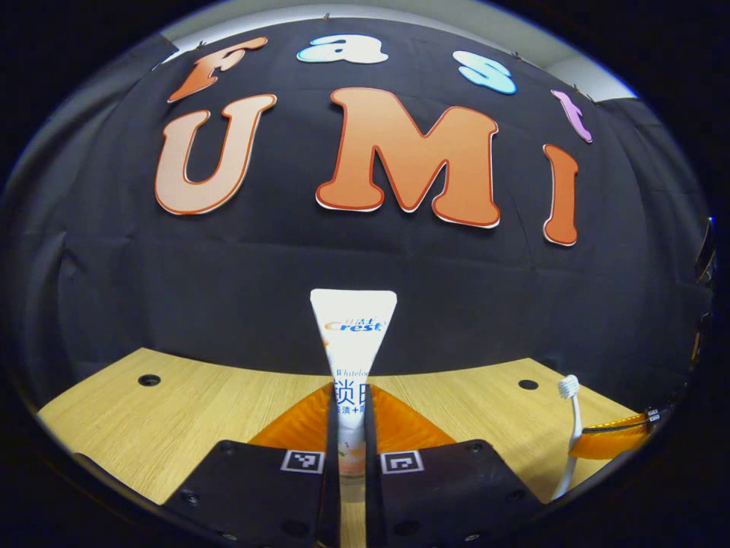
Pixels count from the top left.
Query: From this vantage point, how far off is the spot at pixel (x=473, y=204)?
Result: 44 centimeters
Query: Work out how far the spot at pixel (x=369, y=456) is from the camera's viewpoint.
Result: 7 centimeters
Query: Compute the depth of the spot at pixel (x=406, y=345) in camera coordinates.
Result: 51 centimeters
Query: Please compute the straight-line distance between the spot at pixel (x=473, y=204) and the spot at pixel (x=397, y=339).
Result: 36 centimeters
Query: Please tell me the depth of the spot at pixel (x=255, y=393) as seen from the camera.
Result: 41 centimeters
